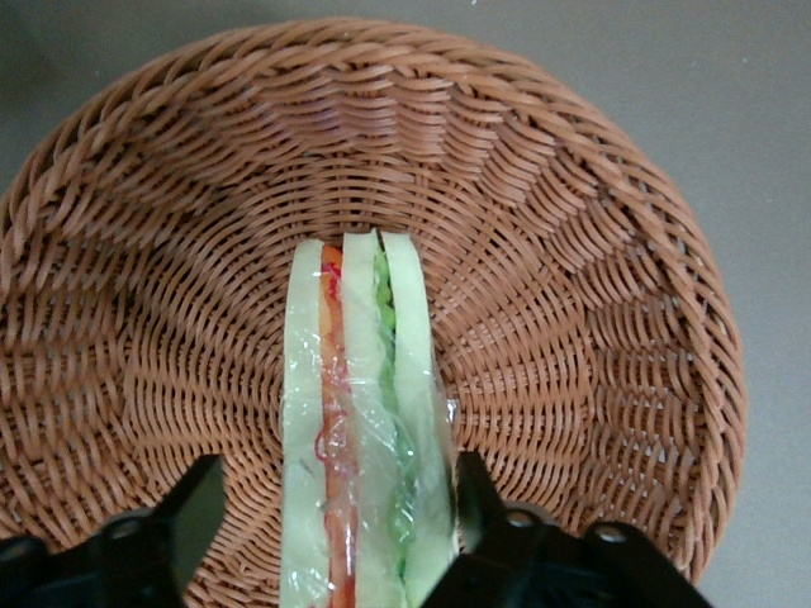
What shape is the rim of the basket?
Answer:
Round, roughly circular
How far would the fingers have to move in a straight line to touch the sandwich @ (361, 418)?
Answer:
Around 29 millimetres
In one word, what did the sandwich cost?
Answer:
Unknown
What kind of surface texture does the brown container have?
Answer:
Woven, like wicker
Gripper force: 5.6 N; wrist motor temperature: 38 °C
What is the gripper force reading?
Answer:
5.6 N
